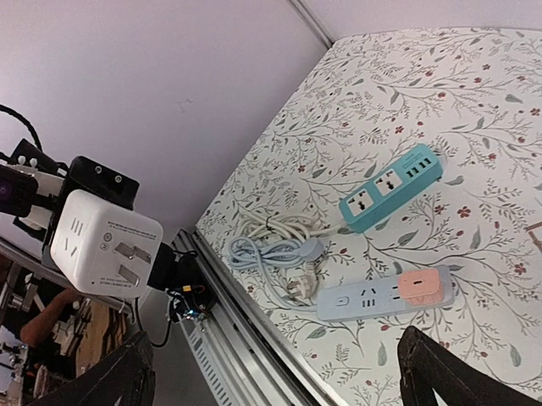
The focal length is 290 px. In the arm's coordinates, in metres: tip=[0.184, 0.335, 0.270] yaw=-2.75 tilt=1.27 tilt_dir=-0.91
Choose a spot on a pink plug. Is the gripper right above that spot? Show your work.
Pink plug: at (420, 287)
Going straight down, the gripper lands at: (433, 370)
Offset right in the image ≈ 0.020 m, after correcting for the viewing angle (in raw pixels, the point is left of the landing spot)
Offset up in the image ≈ 0.077 m
Image right, in the arm's axes = (cos(yaw), sin(yaw)) = (cos(-2.75), sin(-2.75)) = (-0.924, -0.382)
Image up, in the arm's axes = (-sin(yaw), cos(yaw)) = (0.382, -0.924)
Move = offset right × image right + offset up × image up = 0.020 × (-0.924, -0.382) + 0.077 × (0.382, -0.924) = (0.011, -0.079) m
New position = tip + move = (0.184, 0.335) + (0.011, -0.079) = (0.195, 0.256) m
Length of the move = √(0.011² + (-0.079)²) = 0.080 m
Lined up (within 0.02 m)? 0.080 ≥ 0.02, so no
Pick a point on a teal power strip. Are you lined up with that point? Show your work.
Teal power strip: at (418, 168)
Going straight down, the gripper lands at: (433, 370)
Offset right in the image ≈ 0.065 m, after correcting for the viewing angle (in raw pixels, the point is left of the landing spot)
Offset up in the image ≈ 0.245 m
Image right, in the arm's axes = (cos(yaw), sin(yaw)) = (cos(-2.75), sin(-2.75)) = (-0.924, -0.382)
Image up, in the arm's axes = (-sin(yaw), cos(yaw)) = (0.382, -0.924)
Move = offset right × image right + offset up × image up = 0.065 × (-0.924, -0.382) + 0.245 × (0.382, -0.924) = (0.034, -0.251) m
New position = tip + move = (0.184, 0.335) + (0.034, -0.251) = (0.218, 0.084) m
Length of the move = √(0.034² + (-0.251)²) = 0.253 m
Lined up (within 0.02 m)? 0.253 ≥ 0.02, so no
